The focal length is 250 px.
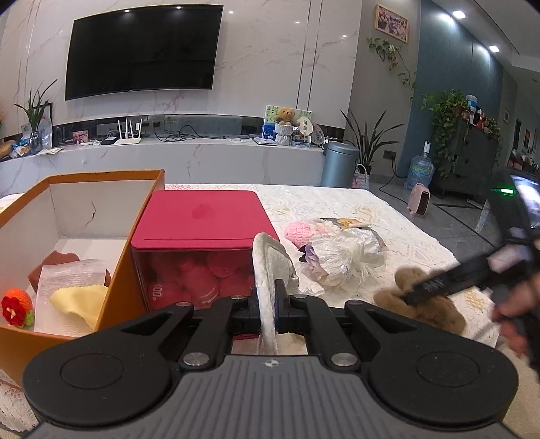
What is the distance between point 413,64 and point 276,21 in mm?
1429

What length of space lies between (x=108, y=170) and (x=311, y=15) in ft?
6.440

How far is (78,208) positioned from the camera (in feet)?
1.034

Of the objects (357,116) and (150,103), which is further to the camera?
(357,116)

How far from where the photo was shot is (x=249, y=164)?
1.767m

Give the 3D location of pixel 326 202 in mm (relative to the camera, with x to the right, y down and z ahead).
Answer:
(135, -59, 611)

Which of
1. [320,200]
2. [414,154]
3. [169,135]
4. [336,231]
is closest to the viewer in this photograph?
[336,231]

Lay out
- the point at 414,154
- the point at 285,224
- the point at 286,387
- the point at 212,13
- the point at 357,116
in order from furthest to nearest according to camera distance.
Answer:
the point at 414,154, the point at 357,116, the point at 212,13, the point at 285,224, the point at 286,387

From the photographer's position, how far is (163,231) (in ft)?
0.623

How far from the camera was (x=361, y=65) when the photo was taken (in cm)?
179.0

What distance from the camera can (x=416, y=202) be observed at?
5.703 feet

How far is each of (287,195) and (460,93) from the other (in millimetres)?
2776

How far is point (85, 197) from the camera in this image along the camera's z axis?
0.312m

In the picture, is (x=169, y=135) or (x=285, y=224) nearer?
(x=285, y=224)

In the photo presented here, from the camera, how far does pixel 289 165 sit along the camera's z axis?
184.0 cm

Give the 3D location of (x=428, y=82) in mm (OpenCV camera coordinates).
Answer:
(1637, -1494, 1940)

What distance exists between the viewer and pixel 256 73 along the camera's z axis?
165.9 centimetres

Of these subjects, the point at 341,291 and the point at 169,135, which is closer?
the point at 341,291

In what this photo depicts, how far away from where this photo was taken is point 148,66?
4.429ft

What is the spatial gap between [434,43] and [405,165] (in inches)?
59.21

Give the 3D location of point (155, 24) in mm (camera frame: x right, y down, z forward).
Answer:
(-810, -1405, 1192)

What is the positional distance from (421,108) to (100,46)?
2935 mm

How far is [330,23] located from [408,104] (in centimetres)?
112.4
